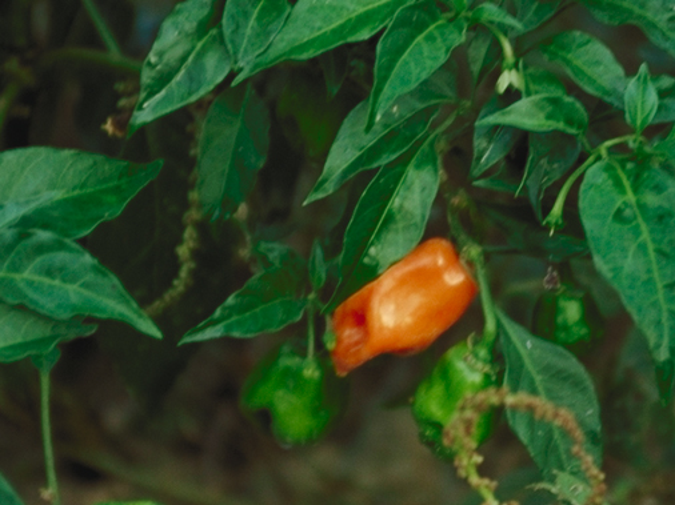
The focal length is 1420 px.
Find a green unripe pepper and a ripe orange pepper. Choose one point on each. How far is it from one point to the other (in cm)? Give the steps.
Green unripe pepper: at (451, 391), depth ~ 43.3 cm
Ripe orange pepper: at (403, 307), depth ~ 43.9 cm
Offset in the image plane ~ 3.0 cm
Depth offset = 43.9 - 43.3 = 0.6 cm
Straight-line distance = sqrt(offset in the image plane**2 + depth offset**2) = sqrt(3.0**2 + 0.6**2) = 3.1 cm
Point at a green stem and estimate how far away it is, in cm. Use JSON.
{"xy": [50, 452], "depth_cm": 44.4}
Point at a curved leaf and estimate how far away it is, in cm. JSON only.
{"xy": [646, 253], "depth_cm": 36.8}
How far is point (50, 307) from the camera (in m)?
0.39
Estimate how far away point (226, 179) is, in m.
0.45
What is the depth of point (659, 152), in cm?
39.0
